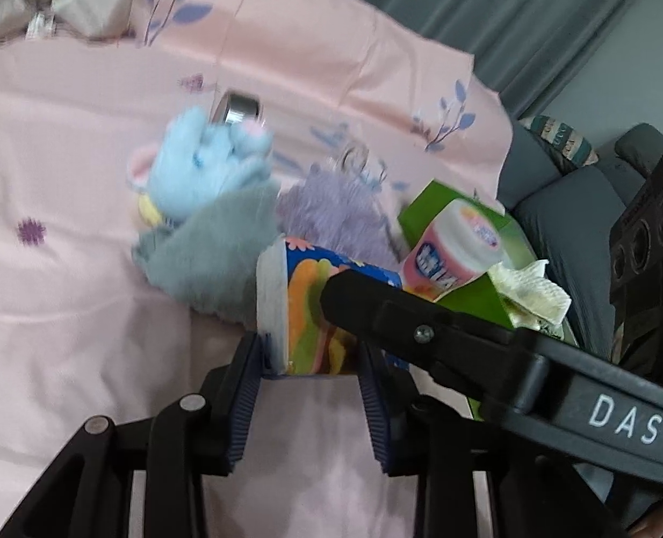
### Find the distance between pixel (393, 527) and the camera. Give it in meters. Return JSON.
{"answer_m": 0.165}

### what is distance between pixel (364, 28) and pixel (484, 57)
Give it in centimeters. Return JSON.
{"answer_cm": 84.4}

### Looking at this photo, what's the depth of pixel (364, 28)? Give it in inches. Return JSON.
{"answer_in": 18.9}

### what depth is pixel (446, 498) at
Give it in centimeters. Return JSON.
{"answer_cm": 5.0}

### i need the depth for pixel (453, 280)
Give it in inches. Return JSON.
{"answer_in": 10.1}

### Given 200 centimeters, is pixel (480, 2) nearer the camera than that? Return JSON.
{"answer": true}

